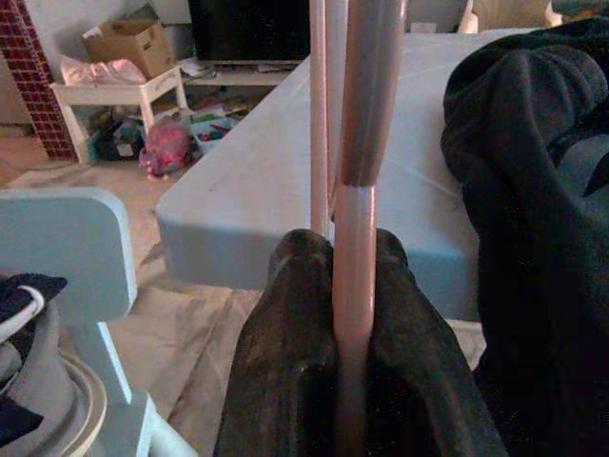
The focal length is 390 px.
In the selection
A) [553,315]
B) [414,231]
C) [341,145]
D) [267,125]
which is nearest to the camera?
[341,145]

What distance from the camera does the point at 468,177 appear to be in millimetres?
189

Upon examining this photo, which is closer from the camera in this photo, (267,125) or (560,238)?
(560,238)

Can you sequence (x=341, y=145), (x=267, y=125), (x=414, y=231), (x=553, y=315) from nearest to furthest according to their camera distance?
1. (x=341, y=145)
2. (x=553, y=315)
3. (x=414, y=231)
4. (x=267, y=125)

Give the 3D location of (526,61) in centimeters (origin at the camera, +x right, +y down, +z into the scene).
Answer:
(12.5, -9.4, 21.6)

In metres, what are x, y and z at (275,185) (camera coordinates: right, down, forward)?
(-0.019, -0.026, 0.239)

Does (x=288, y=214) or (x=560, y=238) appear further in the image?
(x=288, y=214)

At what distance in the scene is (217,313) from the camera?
3.716 feet

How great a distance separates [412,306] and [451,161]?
0.186 metres

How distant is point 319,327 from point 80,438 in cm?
42.2

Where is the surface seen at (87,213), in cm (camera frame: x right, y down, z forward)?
(-24.4, -1.6, 43.1)

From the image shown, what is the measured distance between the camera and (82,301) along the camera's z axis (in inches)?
18.92

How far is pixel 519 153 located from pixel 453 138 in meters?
0.059

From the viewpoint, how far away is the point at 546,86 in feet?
0.700

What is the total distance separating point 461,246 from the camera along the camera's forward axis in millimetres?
184

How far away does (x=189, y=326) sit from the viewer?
109.8 centimetres

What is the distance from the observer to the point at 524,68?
0.211 m

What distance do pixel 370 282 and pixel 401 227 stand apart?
0.465 ft

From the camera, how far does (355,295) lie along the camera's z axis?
62 millimetres

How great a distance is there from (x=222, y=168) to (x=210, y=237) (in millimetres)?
73

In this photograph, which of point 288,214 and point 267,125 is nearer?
point 288,214

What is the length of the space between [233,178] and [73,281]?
329mm

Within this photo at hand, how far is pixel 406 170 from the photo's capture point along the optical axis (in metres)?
0.249
